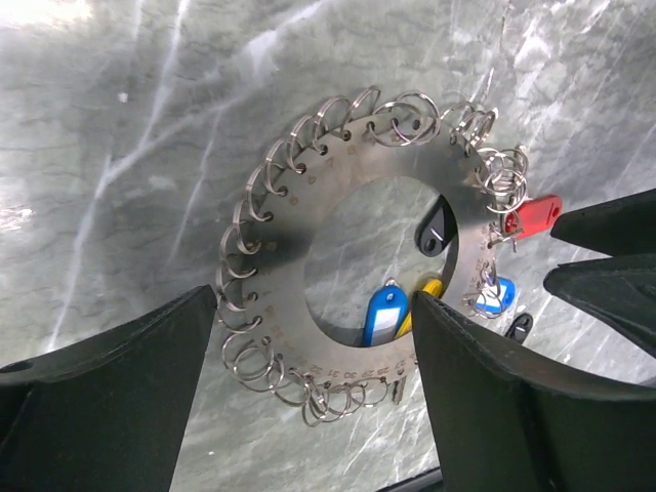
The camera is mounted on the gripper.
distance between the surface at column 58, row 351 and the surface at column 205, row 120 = 8.6 centimeters.
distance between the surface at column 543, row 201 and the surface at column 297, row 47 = 17.3 centimeters.
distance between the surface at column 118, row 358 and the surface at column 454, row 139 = 16.8 centimeters.
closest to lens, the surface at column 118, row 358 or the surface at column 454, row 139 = The surface at column 118, row 358.
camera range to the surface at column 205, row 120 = 13.8 centimeters.
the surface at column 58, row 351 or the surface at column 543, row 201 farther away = The surface at column 543, row 201.
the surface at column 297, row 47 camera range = 14.3 centimeters.
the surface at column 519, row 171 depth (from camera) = 22.1 centimeters.
